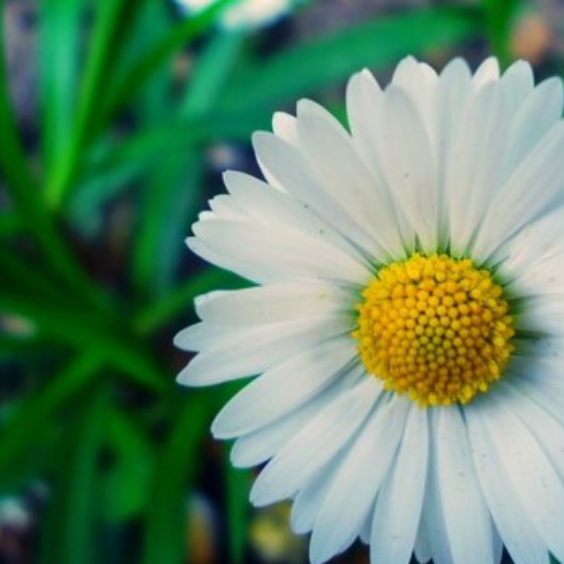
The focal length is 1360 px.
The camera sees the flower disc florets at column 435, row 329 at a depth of 0.069 m.
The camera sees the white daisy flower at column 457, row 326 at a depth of 0.068 m.
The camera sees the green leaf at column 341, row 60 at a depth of 0.109 m.
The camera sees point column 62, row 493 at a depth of 0.094 m.
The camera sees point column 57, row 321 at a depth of 0.089 m.
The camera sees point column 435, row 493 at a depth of 0.069 m.
